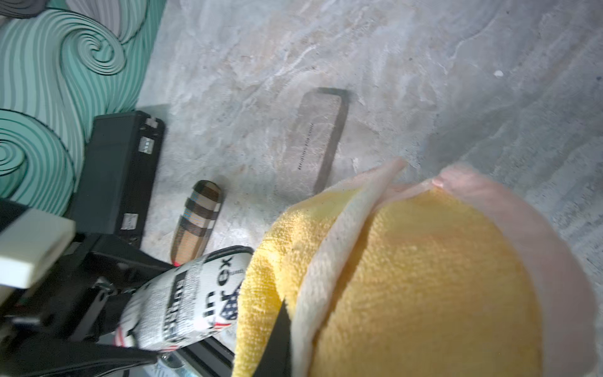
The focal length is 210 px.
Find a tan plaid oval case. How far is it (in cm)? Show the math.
Position in the image: (204, 203)
Opposite edges: (180, 218), (211, 230)
Span in the image = √((211 - 180)² + (230 - 218)²) = 33 px
Physical span ≈ 6.0 cm
Depth = focal length · physical span / span in the image = 210 · 6.0 / 33 = 38.2 cm
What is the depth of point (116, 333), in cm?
17.5
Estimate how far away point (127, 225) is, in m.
0.475
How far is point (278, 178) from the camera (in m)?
0.323
